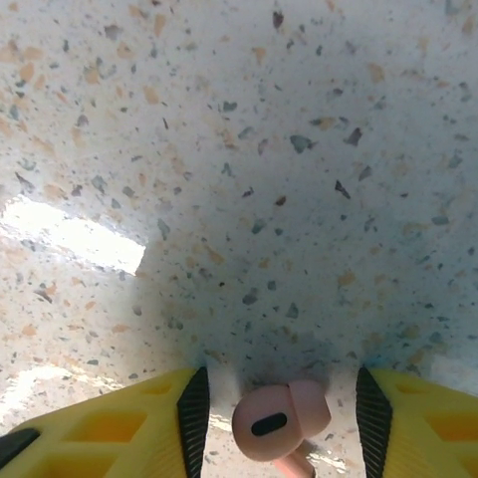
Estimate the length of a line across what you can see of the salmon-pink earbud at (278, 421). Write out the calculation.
Actual size ≈ 1.9 cm
Opposite edges: (236, 407), (317, 434)
Size in pixels = √((317 − 236)² + (434 − 407)²) = 85 px
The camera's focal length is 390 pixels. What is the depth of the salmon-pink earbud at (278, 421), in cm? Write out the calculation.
Depth = focal length × actual size ÷ size in pixels = 390 × 1.9 ÷ 85 = 8.7 cm
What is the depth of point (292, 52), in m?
0.067
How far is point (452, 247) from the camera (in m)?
0.079
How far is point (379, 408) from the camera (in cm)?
7.4
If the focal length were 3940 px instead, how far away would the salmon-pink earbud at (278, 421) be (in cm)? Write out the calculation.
Depth = focal length × actual size ÷ size in pixels = 3940 × 1.9 ÷ 85 = 88.1 cm
